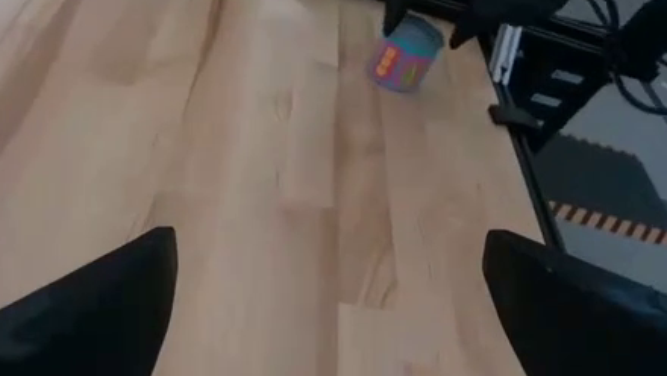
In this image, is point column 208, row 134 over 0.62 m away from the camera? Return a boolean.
false
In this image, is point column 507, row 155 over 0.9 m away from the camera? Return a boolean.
false
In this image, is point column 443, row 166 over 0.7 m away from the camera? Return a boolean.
false
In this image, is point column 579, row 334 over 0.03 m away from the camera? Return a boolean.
true
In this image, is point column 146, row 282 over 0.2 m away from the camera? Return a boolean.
false
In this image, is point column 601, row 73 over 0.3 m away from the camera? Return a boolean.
true
